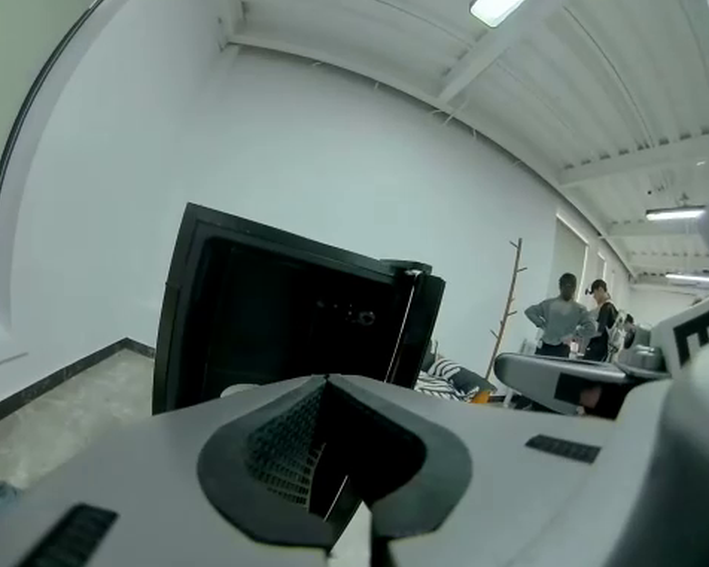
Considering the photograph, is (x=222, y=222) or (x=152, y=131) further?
(x=152, y=131)

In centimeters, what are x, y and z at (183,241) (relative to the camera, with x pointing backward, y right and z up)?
(-22.4, -20.6, 4.9)

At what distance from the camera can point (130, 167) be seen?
0.825 meters

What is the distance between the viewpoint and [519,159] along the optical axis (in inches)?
80.67

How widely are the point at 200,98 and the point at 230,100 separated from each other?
0.250 meters

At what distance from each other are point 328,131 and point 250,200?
0.786 meters

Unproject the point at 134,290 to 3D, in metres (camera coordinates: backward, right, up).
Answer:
(-1.188, -1.577, -0.081)

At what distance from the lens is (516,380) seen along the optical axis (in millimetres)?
166

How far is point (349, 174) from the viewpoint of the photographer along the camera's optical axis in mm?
1554

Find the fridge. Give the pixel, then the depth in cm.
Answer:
(282, 323), 58.6 cm

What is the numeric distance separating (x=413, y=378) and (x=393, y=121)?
77.70 inches

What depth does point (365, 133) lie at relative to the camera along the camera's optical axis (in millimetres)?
1558

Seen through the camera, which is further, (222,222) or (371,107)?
(371,107)

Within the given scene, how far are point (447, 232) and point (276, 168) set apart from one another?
1.453 m

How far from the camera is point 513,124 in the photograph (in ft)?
5.648

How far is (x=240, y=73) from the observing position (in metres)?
1.222

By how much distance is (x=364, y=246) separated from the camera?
1.640m
